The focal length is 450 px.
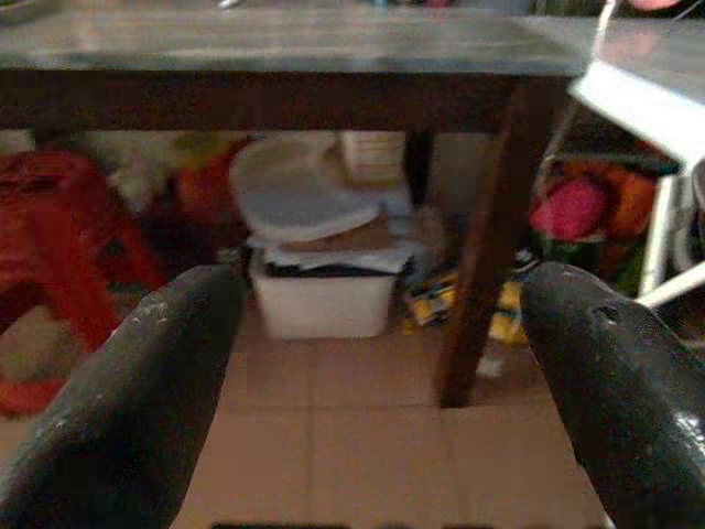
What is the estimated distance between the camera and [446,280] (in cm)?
99.7

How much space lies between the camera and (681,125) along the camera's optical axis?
1.255ft

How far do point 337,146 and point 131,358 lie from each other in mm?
1089

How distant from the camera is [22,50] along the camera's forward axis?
445 mm

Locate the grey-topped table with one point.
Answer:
(274,44)

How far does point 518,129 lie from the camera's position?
0.546 meters

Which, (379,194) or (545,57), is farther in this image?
(379,194)

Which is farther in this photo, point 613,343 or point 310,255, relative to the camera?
point 310,255

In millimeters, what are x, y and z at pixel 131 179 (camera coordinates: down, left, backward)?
(-188, 499, -1000)

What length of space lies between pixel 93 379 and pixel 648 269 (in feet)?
2.613

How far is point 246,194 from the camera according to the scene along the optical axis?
0.986 meters

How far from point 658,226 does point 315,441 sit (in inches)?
27.22

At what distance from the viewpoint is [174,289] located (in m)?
0.080

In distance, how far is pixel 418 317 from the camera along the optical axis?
1.030 metres

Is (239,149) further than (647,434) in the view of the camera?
Yes

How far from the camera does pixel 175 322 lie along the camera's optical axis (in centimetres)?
7.3

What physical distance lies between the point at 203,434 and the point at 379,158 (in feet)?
3.216

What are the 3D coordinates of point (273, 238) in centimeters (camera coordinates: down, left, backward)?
(-5.0, 16.6, -91.0)
